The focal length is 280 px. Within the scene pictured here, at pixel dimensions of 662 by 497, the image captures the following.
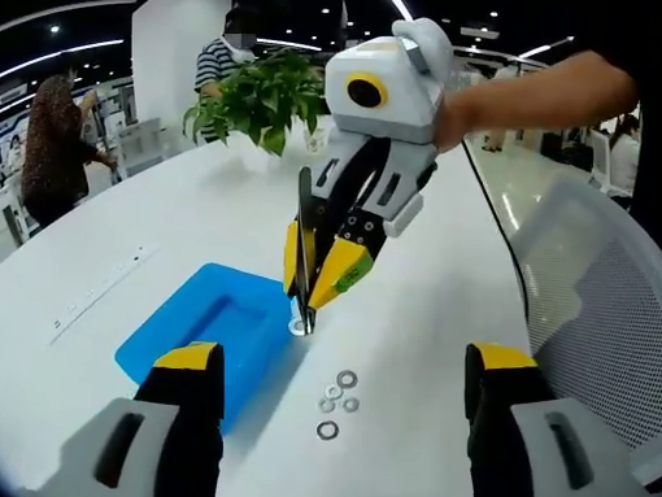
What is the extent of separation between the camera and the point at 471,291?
0.319 m

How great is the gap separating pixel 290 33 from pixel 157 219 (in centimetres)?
525.8

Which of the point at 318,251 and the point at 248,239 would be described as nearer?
the point at 318,251

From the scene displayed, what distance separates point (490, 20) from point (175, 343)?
19.386 ft

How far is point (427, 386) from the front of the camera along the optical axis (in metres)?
0.221

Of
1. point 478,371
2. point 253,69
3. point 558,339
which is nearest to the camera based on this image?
point 478,371

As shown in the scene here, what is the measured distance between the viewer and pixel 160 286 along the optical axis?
1.130 ft

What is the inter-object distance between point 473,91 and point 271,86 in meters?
0.493

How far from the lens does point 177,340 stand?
0.258 meters

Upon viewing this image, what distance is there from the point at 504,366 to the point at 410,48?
178 millimetres

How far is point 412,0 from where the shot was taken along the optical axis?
3038 mm

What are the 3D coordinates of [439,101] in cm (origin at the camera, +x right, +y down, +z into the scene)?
(7.3, -9.8, 15.5)

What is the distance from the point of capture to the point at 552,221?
0.319m

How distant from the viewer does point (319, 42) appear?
413.4 cm

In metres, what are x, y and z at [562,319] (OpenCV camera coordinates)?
(0.300, 0.103, 0.255)

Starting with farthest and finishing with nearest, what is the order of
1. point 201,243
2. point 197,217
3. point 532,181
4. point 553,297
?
point 532,181 → point 197,217 → point 201,243 → point 553,297

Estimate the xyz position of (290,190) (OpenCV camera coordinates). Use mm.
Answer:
(-95, -134, 620)

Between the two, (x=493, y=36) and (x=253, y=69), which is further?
(x=493, y=36)

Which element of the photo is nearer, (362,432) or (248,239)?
(362,432)

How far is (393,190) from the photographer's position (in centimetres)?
17.0

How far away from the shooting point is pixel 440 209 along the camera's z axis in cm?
51.1

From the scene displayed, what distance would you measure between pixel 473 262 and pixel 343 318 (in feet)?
0.701

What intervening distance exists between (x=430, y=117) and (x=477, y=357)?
138 mm
